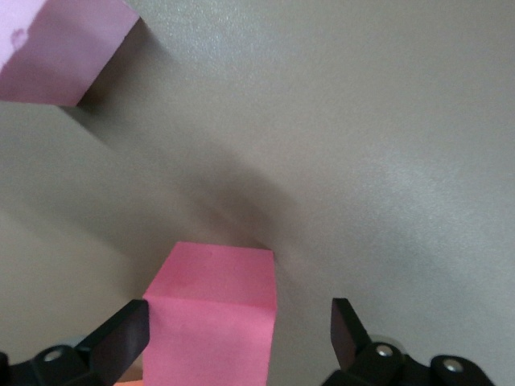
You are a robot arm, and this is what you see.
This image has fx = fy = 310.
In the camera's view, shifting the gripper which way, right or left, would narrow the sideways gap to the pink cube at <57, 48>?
Left.

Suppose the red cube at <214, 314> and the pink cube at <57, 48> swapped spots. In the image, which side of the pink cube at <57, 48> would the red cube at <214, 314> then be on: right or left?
Left.

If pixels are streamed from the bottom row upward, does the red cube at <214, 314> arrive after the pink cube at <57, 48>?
No.

